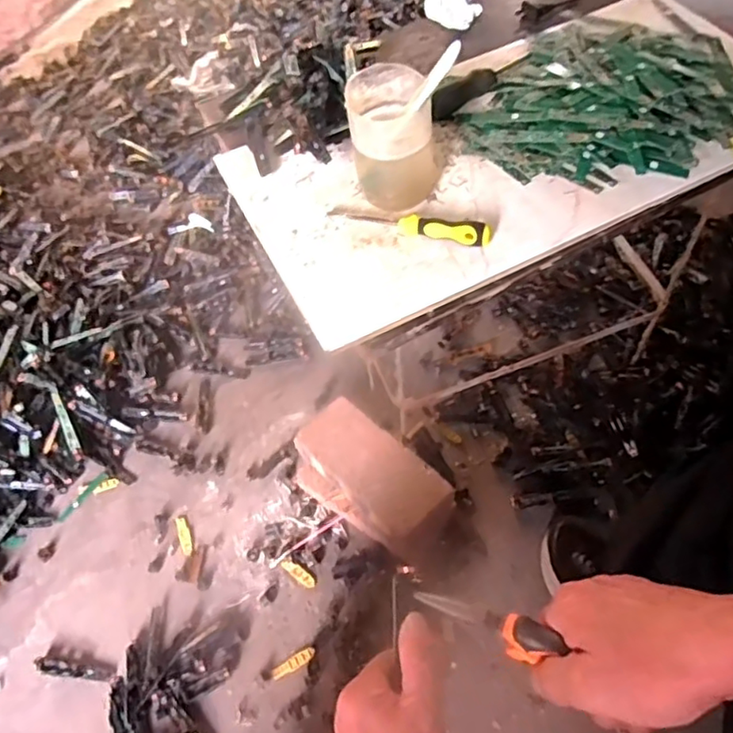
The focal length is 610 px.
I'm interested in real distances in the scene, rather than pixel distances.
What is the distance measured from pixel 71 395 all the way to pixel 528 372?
0.71 m

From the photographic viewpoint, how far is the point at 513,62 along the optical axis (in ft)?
2.26

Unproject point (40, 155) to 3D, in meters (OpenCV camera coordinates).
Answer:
(-0.686, -0.444, 1.321)

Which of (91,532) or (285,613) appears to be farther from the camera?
(91,532)

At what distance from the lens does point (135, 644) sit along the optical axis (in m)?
0.79

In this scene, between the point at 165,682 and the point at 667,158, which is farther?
the point at 165,682

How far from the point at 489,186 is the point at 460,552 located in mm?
483

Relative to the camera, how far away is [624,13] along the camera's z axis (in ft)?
2.44

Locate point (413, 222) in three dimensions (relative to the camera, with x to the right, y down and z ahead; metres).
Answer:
(0.044, -0.133, 0.563)

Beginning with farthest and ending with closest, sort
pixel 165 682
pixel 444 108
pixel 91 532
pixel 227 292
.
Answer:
pixel 227 292
pixel 91 532
pixel 165 682
pixel 444 108

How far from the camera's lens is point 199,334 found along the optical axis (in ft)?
3.48

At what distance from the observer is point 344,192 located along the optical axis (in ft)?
1.98

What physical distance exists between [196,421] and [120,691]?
15.25 inches

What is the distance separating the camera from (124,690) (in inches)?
29.74

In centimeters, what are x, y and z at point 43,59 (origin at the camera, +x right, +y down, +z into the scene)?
(-77.6, -73.9, 151.3)

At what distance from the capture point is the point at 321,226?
1.903ft

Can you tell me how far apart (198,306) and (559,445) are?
651mm

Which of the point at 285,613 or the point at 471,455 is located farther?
the point at 471,455

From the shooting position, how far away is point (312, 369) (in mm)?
1015

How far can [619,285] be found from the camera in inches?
39.41

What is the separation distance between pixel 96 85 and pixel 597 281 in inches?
47.04

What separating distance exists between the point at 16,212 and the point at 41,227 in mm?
73

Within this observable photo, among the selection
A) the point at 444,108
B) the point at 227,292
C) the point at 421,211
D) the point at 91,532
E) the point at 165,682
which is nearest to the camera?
the point at 421,211
